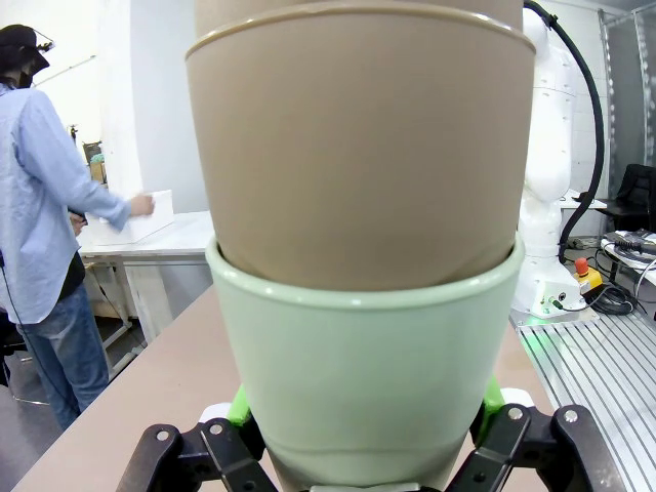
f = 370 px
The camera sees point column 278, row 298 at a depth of 66 mm.
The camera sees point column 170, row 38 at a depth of 1934 mm.
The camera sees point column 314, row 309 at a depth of 64 mm.
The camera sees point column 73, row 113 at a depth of 2942 mm.
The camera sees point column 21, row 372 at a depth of 1836 mm.
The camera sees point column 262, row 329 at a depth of 71 mm.
